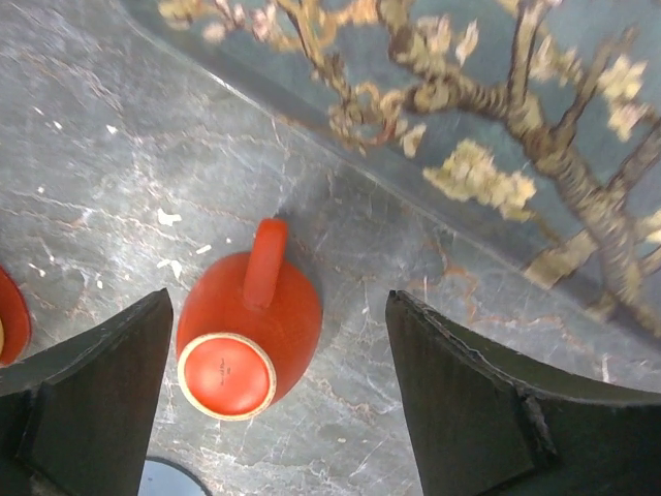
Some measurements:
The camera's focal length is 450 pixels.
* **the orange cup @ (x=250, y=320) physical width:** 2.7in.
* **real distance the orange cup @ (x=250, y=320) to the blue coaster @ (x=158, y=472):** 5.7in.
